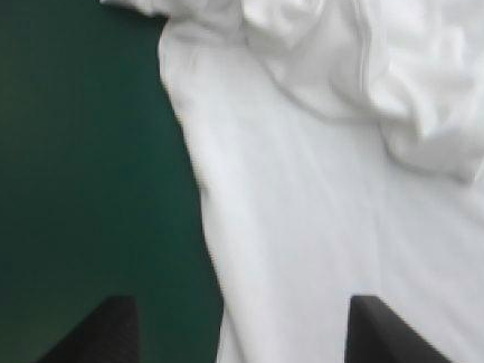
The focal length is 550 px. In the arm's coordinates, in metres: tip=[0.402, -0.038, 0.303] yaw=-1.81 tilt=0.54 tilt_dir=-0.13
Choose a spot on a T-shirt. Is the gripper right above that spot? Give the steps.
T-shirt: at (345, 83)
Where the gripper would land: (268, 301)
Error right in the image ≈ 0.054 m
Error up in the image ≈ 0.138 m
Image right, in the arm's axes = (cos(yaw), sin(yaw)) = (cos(-1.81), sin(-1.81)) = (-0.237, -0.972)
Image up, in the arm's axes = (-sin(yaw), cos(yaw)) = (0.972, -0.237)
Move = error right · image right + error up · image up = 0.054 · (-0.237, -0.972) + 0.138 · (0.972, -0.237) = (0.121, -0.085) m
Target = tip + move = (0.402, -0.038) + (0.121, -0.085) = (0.523, -0.123) m
Length of the move = √(0.121² + (-0.085)²) = 0.148 m
Lined up (within 0.02 m)? 0.148 ≥ 0.02, so no
